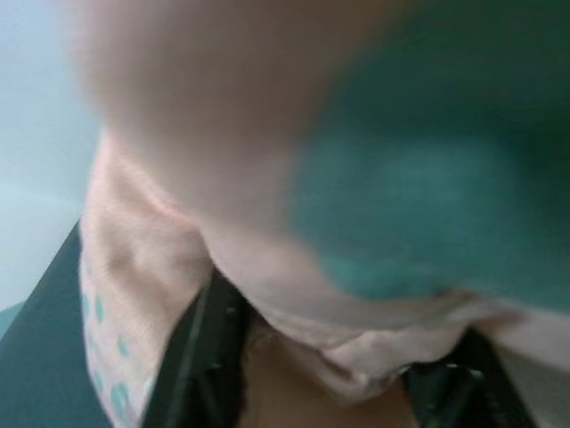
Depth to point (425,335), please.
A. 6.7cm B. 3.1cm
A.
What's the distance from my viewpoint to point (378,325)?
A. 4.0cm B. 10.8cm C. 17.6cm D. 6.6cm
D.
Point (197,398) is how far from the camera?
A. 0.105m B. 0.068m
B.
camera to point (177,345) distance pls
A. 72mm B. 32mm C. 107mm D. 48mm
A.
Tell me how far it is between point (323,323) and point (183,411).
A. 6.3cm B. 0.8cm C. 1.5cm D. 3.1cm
D.
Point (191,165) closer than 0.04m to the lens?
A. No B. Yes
A.
